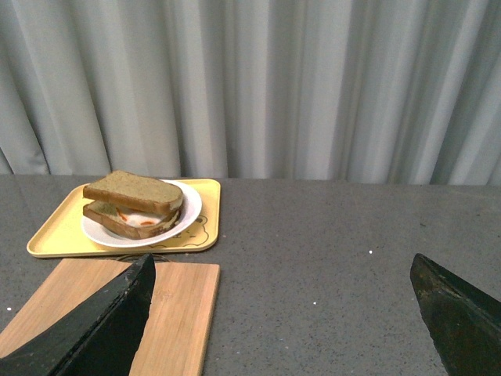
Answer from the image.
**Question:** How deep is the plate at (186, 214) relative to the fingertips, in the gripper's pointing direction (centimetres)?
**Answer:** 36.3 centimetres

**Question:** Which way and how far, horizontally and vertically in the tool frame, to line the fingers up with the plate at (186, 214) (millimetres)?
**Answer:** 118 millimetres to the left / 228 millimetres down

